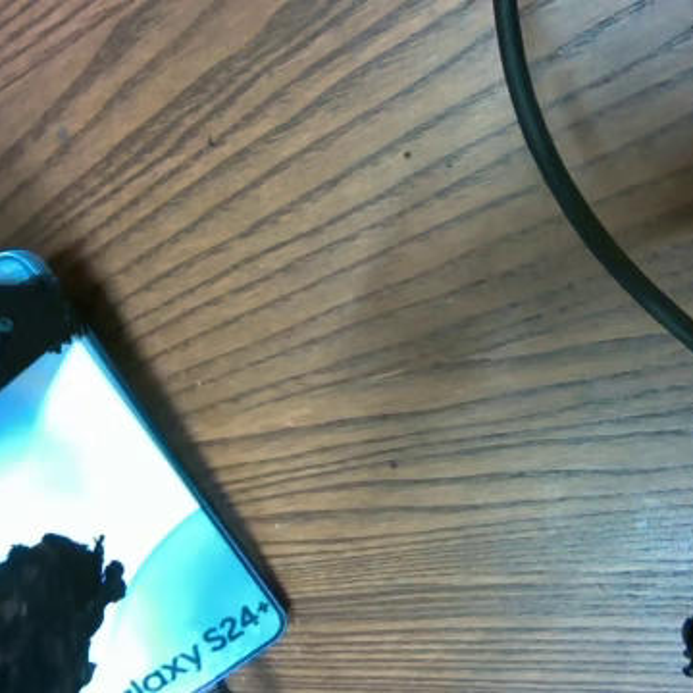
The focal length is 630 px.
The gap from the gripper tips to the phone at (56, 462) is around 163 mm.
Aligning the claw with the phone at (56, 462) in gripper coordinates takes 118 mm to the left and 52 mm down.
